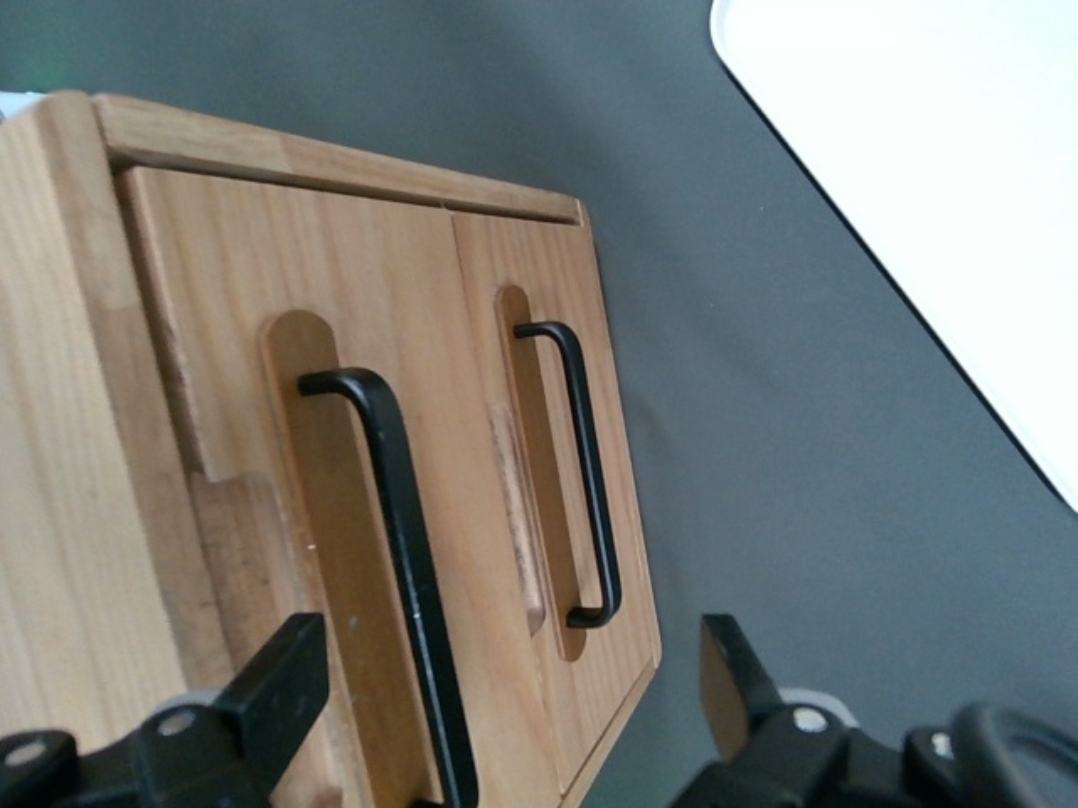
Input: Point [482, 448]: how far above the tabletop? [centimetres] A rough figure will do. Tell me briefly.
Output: Point [482, 448] is 18 centimeters above the tabletop.
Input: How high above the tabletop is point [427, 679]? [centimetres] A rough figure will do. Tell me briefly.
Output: Point [427, 679] is 29 centimeters above the tabletop.
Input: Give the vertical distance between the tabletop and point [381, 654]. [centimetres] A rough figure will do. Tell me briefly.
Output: Relative to the tabletop, the height of point [381, 654] is 28 centimeters.
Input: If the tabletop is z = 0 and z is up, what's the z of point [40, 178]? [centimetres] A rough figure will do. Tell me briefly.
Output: Point [40, 178] is 34 centimeters above the tabletop.
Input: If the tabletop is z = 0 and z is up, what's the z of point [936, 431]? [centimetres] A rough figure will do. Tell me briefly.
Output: Measured up from the tabletop, point [936, 431] is at 0 centimeters.
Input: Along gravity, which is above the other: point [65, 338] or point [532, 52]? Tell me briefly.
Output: The one that's higher is point [65, 338].
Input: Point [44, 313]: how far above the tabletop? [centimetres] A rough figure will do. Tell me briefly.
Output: Measured up from the tabletop, point [44, 313] is at 34 centimeters.
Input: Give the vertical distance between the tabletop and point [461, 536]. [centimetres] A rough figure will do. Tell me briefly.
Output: Measured up from the tabletop, point [461, 536] is at 21 centimeters.
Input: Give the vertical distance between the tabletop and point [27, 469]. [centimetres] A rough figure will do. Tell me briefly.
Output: Point [27, 469] is 34 centimeters above the tabletop.
